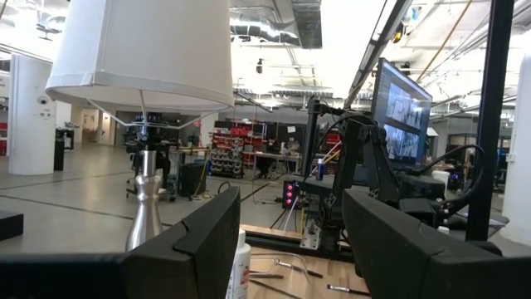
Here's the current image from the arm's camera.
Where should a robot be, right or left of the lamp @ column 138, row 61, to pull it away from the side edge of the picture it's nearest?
right
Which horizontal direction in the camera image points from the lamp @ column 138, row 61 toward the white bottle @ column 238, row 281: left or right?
right
